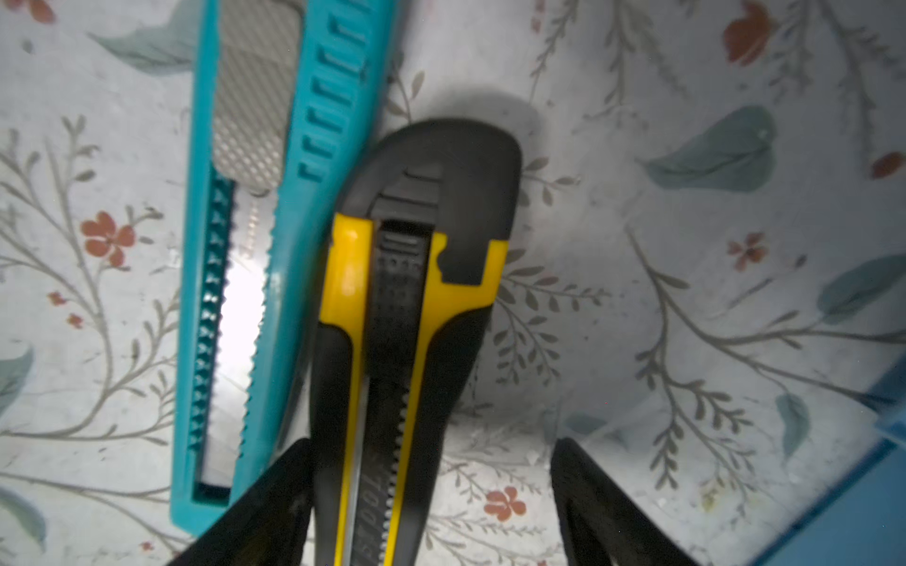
Input: In which direction, rightward or leftward from the camera, would a sideways sweep of the yellow-and-black utility knife at (407, 294) bring it into contact with the teal utility knife at (246, 274)?
Output: leftward
Input: Is this statement false or true: the yellow-and-black utility knife at (407, 294) is not to the left of the teal utility knife at (246, 274)?
Output: true
